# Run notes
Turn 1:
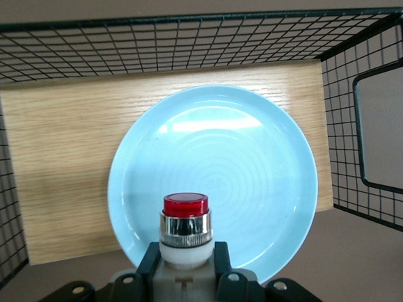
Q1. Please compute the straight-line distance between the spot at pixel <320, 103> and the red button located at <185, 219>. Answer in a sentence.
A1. The estimated distance from the red button located at <185, 219> to the spot at pixel <320, 103> is 0.22 m.

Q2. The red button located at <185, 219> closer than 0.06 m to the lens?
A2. No

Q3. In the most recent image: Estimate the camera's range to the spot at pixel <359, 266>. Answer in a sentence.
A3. The z-distance from the camera to the spot at pixel <359, 266> is 0.54 m.

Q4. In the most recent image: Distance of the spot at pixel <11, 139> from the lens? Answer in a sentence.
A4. The camera is separated from the spot at pixel <11, 139> by 0.23 m.

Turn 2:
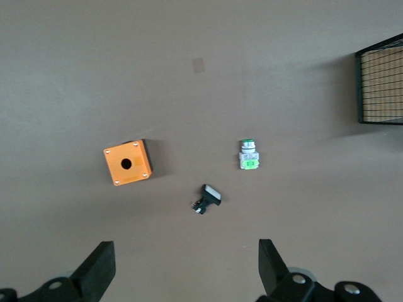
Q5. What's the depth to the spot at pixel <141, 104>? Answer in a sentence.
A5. Along the camera's viewing axis, the spot at pixel <141, 104> is 0.53 m out.

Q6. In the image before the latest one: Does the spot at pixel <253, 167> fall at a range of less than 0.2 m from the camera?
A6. No

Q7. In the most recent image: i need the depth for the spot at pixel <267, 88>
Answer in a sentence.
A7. The spot at pixel <267, 88> has a depth from the camera of 0.53 m.

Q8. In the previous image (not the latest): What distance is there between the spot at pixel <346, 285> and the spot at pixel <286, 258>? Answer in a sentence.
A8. Going straight from the spot at pixel <346, 285> to the spot at pixel <286, 258> covers 0.42 m.

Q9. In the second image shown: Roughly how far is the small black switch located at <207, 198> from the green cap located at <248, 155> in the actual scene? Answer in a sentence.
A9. Measured point to point, the small black switch located at <207, 198> and the green cap located at <248, 155> are 0.13 m apart.

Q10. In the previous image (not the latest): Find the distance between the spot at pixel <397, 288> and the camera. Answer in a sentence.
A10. Judging by eye, the spot at pixel <397, 288> is 0.56 m from the camera.

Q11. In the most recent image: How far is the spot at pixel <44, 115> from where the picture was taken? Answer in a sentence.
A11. The spot at pixel <44, 115> lies at roughly 0.52 m from the camera.

